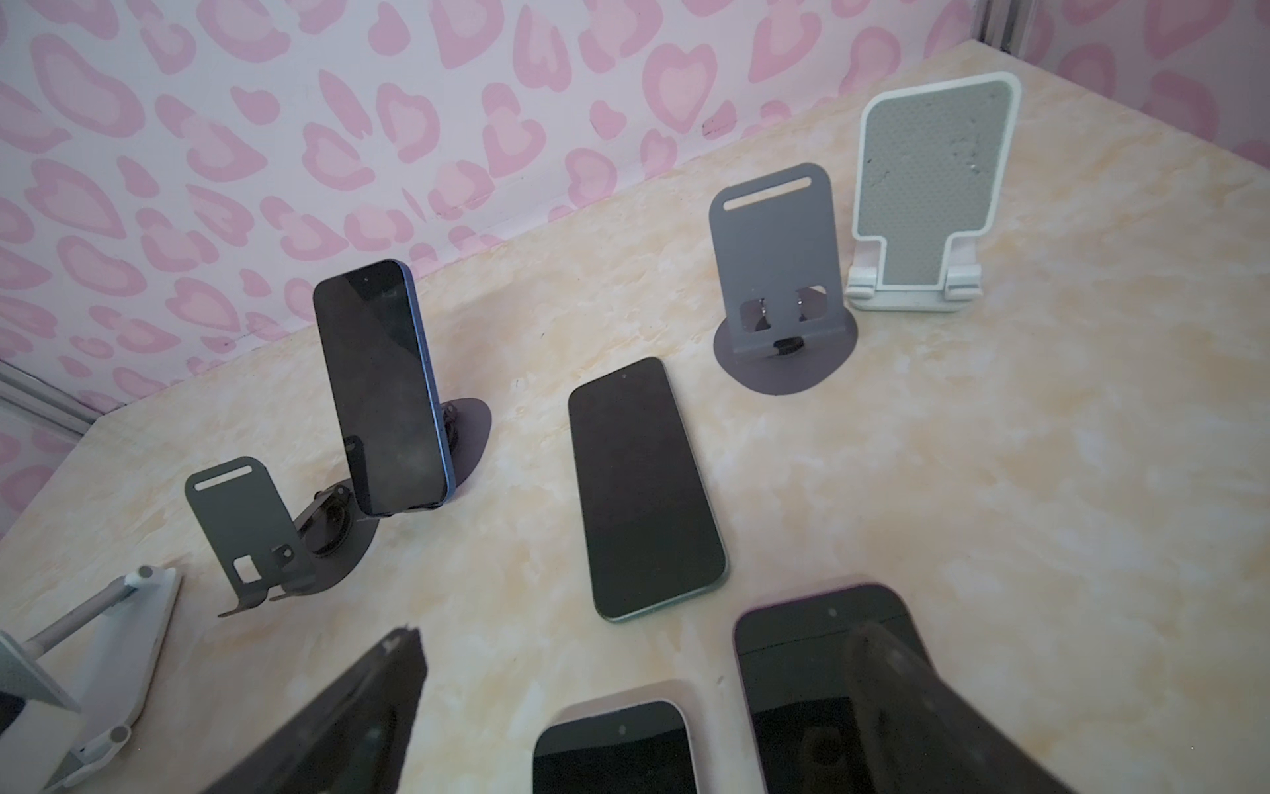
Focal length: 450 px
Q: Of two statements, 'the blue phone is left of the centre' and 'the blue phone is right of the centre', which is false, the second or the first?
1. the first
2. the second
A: 2.
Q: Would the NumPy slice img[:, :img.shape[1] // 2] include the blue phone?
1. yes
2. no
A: 1.
